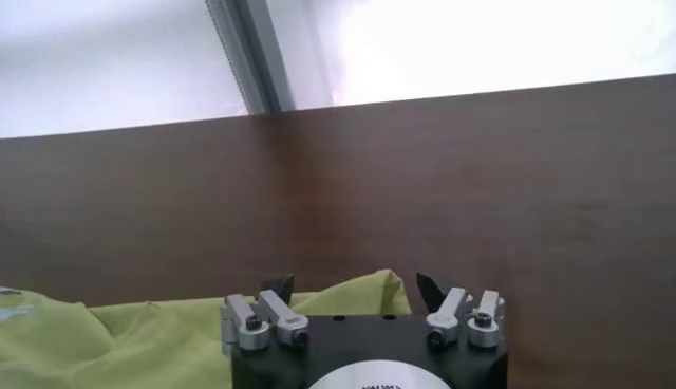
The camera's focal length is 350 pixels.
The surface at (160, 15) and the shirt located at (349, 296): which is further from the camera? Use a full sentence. Between the surface at (160, 15) and the shirt located at (349, 296), the more distant from the lens is the surface at (160, 15).
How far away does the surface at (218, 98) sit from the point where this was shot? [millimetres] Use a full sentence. The estimated depth of the surface at (218, 98) from the camera is 715 millimetres.
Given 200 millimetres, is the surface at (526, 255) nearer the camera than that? No.
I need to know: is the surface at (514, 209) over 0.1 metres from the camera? Yes.
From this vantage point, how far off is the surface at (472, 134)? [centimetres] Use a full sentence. The estimated depth of the surface at (472, 134) from the camera is 38 centimetres.
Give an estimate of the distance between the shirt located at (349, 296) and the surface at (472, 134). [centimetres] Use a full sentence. The segment joining the shirt located at (349, 296) and the surface at (472, 134) has a length of 23 centimetres.
